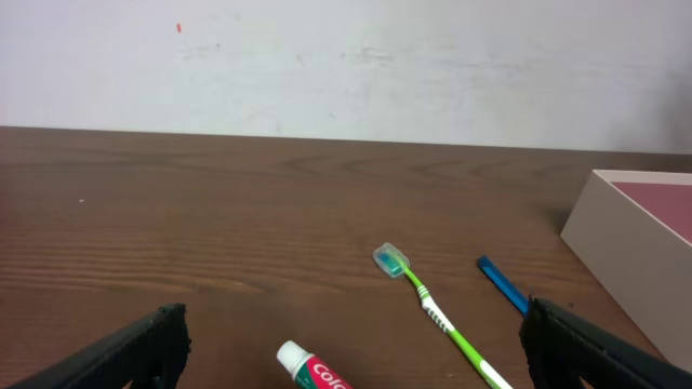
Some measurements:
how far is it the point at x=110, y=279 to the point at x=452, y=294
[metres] 0.312m.
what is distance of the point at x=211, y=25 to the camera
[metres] 0.503m.
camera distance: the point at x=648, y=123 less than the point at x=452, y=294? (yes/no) No.
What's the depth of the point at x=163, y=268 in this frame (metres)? 0.329m.
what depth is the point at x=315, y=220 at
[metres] 0.410m.
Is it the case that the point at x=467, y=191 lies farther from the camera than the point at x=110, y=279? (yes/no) Yes.
